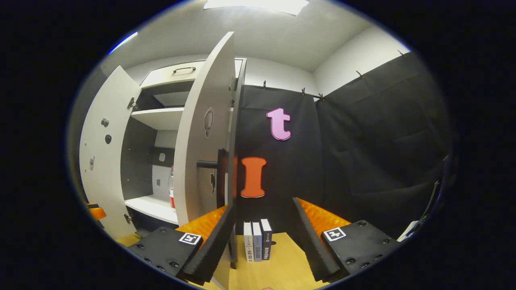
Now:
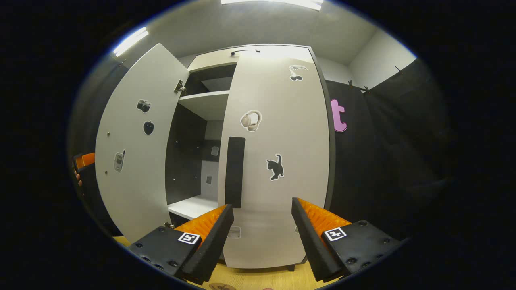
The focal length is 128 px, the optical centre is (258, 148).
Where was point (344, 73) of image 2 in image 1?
[306, 80]
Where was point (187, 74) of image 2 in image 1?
[139, 90]
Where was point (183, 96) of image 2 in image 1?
[135, 111]
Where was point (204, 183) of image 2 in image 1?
[155, 185]
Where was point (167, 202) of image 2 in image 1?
[124, 198]
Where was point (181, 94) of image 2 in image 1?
[133, 109]
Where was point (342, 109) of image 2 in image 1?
[287, 118]
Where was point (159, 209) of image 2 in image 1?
[118, 203]
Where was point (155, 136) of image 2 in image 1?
[112, 145]
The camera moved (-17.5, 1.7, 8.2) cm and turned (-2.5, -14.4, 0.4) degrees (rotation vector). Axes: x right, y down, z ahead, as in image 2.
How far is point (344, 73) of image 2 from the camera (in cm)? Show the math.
In image 1: (306, 80)
Lens distortion: too large to triangulate
Estimated depth ≈ 134.2 cm
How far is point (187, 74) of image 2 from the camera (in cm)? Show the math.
In image 1: (139, 90)
Lens distortion: too large to triangulate
Estimated depth ≈ 37.6 cm
